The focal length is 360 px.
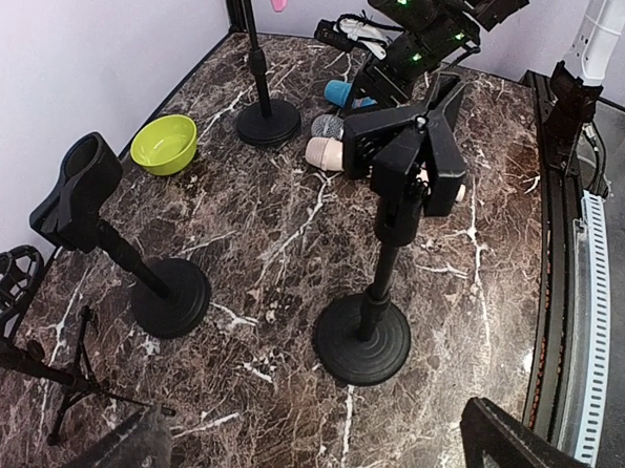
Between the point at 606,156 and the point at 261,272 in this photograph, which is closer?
the point at 261,272

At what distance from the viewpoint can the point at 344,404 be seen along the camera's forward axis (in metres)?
0.365

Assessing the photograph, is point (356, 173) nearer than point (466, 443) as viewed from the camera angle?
No

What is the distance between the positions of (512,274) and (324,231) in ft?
0.859

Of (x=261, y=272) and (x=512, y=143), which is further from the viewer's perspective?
(x=512, y=143)

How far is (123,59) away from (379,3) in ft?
1.545

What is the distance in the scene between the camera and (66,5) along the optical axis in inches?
14.93

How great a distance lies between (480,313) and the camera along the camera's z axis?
0.407 m

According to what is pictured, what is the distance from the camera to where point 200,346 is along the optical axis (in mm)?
406

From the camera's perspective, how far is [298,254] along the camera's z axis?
464mm

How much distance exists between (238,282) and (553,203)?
48.6 centimetres

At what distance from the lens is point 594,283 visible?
406mm

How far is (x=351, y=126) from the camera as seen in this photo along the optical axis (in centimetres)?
13.5

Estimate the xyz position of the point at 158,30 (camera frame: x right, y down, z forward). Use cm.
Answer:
(-30.2, -40.0, 58.6)

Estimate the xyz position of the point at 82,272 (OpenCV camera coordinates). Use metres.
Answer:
(-0.346, 0.057, 0.466)

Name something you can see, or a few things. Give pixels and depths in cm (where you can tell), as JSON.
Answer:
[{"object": "empty clip stand", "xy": [386, 299]}, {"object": "small tripod", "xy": [34, 351], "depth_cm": 25.3}]

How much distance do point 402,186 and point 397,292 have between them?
319 mm

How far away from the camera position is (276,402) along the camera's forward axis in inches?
14.57
